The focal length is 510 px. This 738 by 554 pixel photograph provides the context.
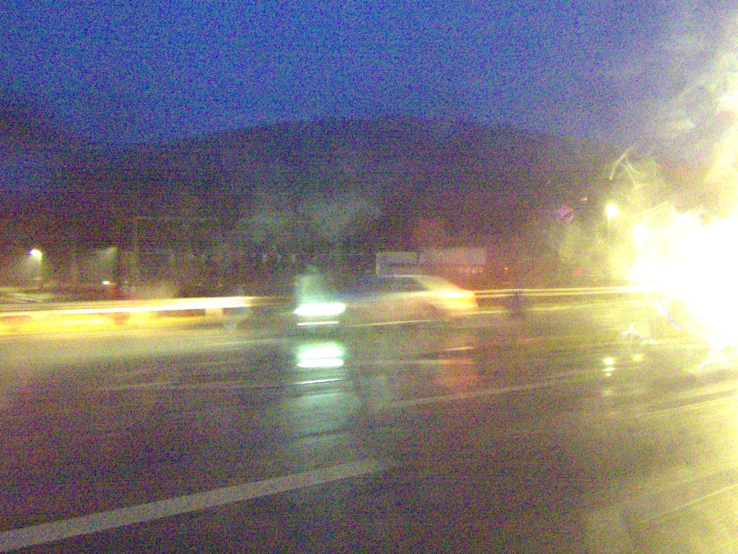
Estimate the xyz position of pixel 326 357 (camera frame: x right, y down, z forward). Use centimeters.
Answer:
(-74, 135, 911)

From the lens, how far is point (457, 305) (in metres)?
14.2

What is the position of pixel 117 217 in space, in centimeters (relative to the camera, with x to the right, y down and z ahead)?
(-1738, -400, 3664)

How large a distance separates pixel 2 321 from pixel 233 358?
324 inches

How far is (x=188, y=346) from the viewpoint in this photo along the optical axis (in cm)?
1021

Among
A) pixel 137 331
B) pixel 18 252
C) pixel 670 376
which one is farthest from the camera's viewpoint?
pixel 18 252

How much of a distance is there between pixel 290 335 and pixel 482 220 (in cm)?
496

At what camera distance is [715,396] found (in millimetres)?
6260

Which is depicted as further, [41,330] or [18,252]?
[18,252]

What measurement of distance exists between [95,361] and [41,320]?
21.5ft

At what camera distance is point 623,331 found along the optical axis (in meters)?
11.4

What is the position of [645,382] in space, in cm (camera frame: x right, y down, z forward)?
(381, 140, 690)

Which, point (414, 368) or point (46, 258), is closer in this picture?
point (414, 368)

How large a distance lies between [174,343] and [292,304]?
32.7 ft

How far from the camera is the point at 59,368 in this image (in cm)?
806

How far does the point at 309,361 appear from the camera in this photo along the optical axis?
8694mm

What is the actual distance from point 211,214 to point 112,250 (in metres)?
30.7

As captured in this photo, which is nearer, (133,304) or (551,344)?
(551,344)

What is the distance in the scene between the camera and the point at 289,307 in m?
18.6

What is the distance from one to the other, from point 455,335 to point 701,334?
616 centimetres

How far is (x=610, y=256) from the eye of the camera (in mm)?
33852

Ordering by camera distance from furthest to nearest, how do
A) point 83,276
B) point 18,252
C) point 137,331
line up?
point 18,252 → point 83,276 → point 137,331

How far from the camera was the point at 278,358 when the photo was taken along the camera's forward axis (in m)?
8.92
